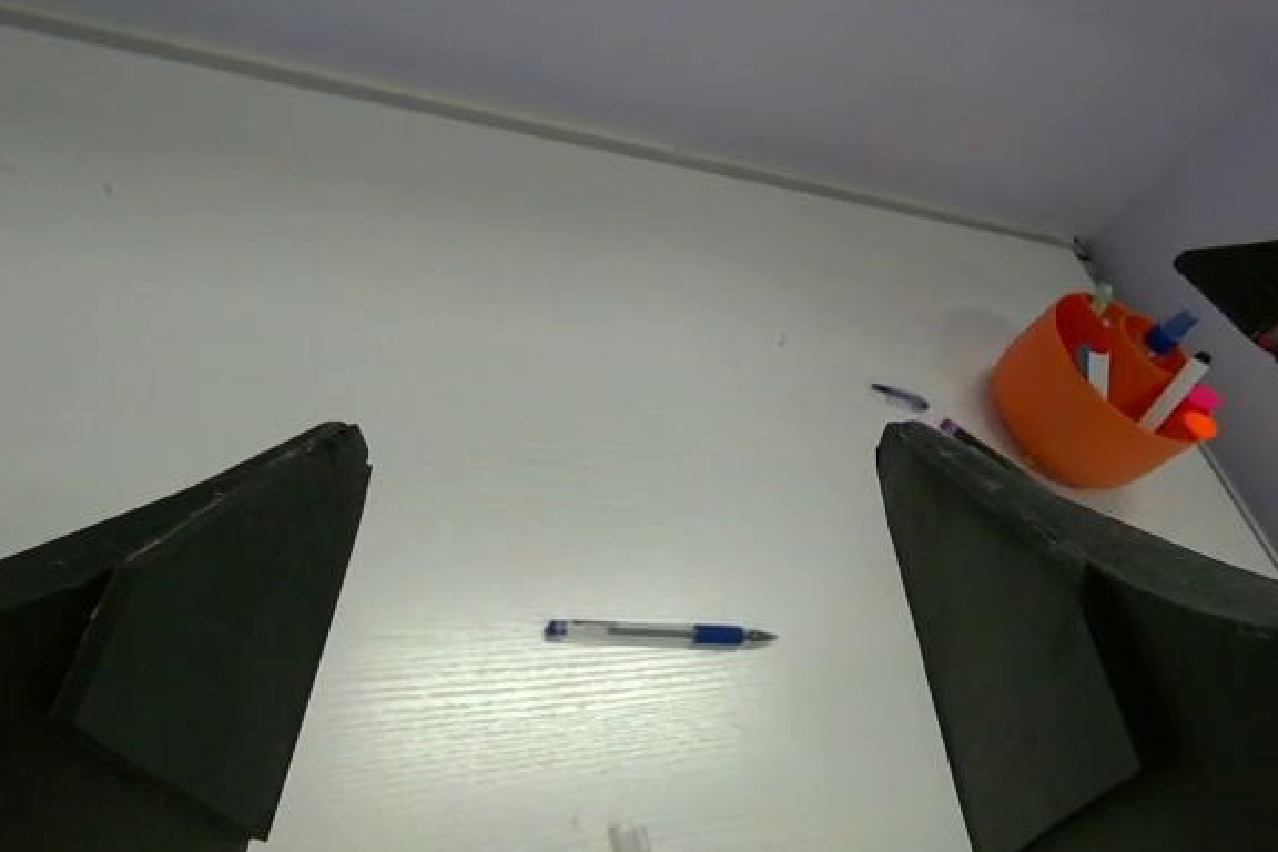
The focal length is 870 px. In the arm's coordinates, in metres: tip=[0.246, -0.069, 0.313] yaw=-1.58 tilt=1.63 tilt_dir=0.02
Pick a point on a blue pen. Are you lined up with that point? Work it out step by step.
Blue pen: at (586, 631)
Going straight down, the gripper lands at: (361, 844)
Gap right in the picture: about 0.093 m
Gap up in the picture: about 0.109 m
Picture right, in the arm's axes = (cos(yaw), sin(yaw)) = (cos(-1.58), sin(-1.58)) = (-0.009, -1.000)
Picture up, in the arm's axes = (-sin(yaw), cos(yaw)) = (1.000, -0.009)
Move = gap right * picture right + gap up * picture up = 0.093 * (-0.009, -1.000) + 0.109 * (1.000, -0.009) = (0.108, -0.094) m
Goal = tip + move = (0.246, -0.069) + (0.108, -0.094) = (0.354, -0.163) m
Length of the move = sqrt(0.108^2 + (-0.094)^2) = 0.143 m
Lined up (within 0.02 m)? 0.143 >= 0.02, so no
